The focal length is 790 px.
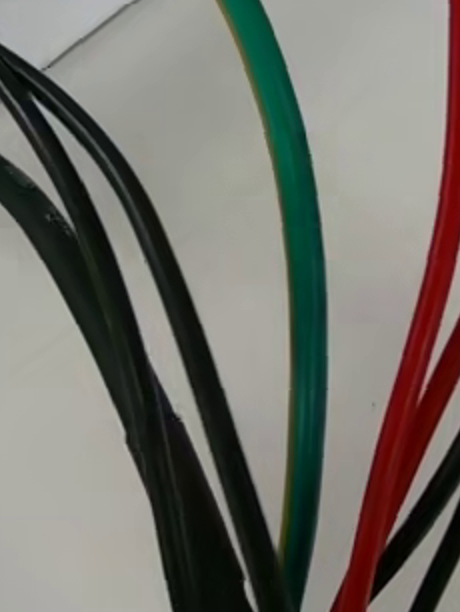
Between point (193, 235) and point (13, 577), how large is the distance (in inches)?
6.51

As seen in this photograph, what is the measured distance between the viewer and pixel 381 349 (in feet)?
1.038

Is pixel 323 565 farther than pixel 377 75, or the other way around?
pixel 377 75

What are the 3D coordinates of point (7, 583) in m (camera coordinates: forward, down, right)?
(0.316, 0.112, -0.090)

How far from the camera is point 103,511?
31.7 cm

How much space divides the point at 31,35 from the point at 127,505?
24.3 cm

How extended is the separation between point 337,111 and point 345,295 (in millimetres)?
96

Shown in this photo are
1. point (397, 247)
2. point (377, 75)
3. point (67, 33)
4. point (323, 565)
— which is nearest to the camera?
point (323, 565)

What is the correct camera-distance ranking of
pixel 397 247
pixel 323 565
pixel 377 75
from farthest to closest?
pixel 377 75 → pixel 397 247 → pixel 323 565

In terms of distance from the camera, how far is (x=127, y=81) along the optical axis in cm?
41.6

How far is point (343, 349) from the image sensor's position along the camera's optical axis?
1.052 feet

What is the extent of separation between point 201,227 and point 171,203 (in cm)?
2.1

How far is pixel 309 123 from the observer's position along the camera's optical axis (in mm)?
375

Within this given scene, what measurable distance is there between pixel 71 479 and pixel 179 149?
16.4 centimetres

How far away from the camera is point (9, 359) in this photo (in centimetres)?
36.0

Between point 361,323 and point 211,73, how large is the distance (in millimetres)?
159

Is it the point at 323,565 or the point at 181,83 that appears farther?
the point at 181,83

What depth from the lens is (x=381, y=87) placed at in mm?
374

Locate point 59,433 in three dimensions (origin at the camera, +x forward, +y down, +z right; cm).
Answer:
(33.8, 5.5, -7.2)

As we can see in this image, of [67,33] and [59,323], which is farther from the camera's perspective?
[67,33]

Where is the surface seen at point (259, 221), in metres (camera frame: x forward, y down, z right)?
(0.358, -0.037, 0.013)

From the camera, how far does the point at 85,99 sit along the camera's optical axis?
0.417m

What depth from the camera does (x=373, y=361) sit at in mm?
315
